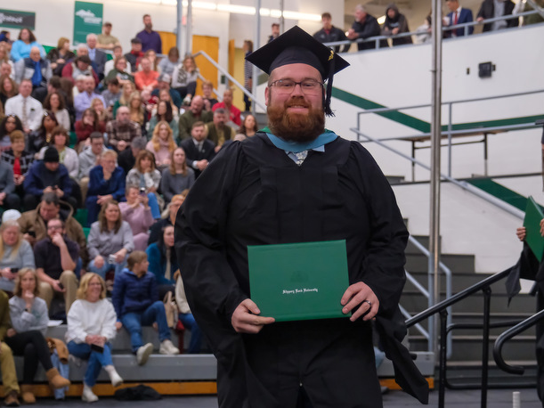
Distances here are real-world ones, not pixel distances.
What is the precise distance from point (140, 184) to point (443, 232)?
3.82 metres

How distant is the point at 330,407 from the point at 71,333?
5.91 metres

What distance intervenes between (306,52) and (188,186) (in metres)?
7.94

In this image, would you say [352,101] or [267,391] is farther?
[352,101]

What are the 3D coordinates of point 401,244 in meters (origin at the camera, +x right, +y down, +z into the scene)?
(0.44, 0.14, 2.94)

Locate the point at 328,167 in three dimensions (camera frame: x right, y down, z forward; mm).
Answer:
(191, -124, 2940)

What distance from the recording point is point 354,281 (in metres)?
2.87

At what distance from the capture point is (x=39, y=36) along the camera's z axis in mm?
19693

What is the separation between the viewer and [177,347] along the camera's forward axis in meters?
8.86

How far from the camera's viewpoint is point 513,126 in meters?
10.8

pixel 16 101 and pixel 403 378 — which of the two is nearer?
pixel 403 378

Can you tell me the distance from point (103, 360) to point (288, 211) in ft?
18.6

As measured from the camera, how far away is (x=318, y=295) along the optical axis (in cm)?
273

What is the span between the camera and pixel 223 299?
2.78 m

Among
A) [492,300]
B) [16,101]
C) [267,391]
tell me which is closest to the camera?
[267,391]

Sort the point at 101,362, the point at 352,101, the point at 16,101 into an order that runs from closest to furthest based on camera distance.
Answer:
the point at 101,362 → the point at 16,101 → the point at 352,101

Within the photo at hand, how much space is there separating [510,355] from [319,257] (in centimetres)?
705

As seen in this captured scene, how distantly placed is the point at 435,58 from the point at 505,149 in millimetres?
4463

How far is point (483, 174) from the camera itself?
1218 centimetres

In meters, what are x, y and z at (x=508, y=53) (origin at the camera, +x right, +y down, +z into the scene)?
(3.42, -2.17, 12.71)

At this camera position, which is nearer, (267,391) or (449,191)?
(267,391)

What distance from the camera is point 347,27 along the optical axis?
2416cm

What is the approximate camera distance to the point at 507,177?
10.7m
